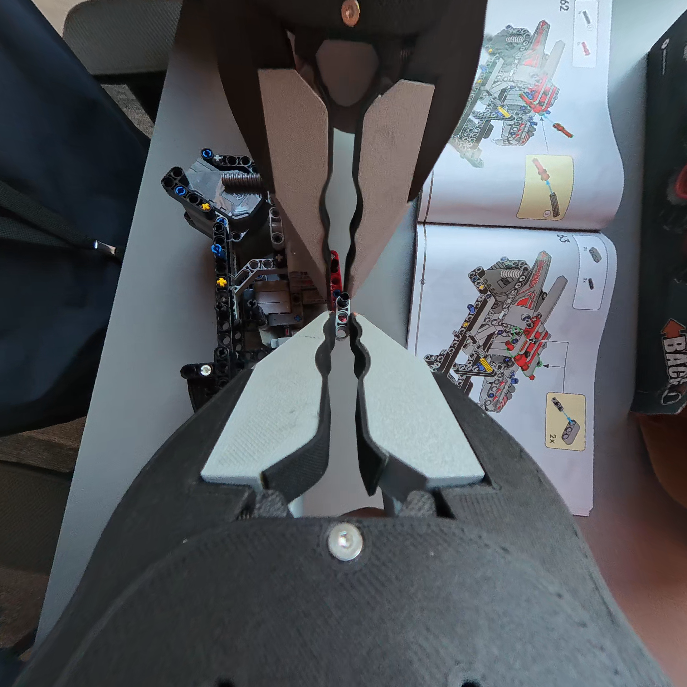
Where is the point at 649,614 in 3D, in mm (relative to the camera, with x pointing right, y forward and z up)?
(196, 184, -174)

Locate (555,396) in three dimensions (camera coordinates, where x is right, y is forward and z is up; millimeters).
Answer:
(145, 197, -36)

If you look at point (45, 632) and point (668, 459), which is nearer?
point (668, 459)

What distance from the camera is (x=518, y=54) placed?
0.698ft

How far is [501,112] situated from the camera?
205mm

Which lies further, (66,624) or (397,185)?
(397,185)

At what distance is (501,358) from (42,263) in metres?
0.356

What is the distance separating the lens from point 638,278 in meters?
0.199

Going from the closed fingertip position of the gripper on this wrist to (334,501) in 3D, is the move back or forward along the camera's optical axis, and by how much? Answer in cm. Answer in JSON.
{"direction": "forward", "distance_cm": 5.0}

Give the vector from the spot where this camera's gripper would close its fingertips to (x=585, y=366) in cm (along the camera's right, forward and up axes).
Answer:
(16.5, 4.4, -3.0)

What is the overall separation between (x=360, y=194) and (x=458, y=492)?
0.394 feet

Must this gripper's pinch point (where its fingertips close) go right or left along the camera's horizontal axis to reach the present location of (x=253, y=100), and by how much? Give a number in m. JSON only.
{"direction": "left", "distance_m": 0.033}

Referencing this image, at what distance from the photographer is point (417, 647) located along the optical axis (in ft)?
0.128

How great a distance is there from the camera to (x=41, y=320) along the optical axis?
232mm

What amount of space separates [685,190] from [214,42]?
0.260m

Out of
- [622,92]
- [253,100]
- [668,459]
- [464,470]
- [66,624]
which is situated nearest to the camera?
[66,624]

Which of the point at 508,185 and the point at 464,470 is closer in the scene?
the point at 464,470

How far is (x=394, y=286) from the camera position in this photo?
21.1cm

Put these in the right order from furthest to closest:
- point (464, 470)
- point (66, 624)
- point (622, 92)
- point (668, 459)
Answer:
point (622, 92) > point (668, 459) > point (464, 470) > point (66, 624)

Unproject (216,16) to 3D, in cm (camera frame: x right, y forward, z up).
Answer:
(-4.1, 9.4, 10.6)

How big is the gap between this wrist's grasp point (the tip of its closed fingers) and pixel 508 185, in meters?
0.148

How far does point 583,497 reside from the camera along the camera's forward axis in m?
0.192

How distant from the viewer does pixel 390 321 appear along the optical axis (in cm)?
20.9

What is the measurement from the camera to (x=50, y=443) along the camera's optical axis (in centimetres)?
100.8

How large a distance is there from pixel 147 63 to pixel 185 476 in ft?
1.543

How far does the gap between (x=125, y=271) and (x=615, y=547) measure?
39.9 centimetres

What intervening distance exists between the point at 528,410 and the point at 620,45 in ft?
0.900
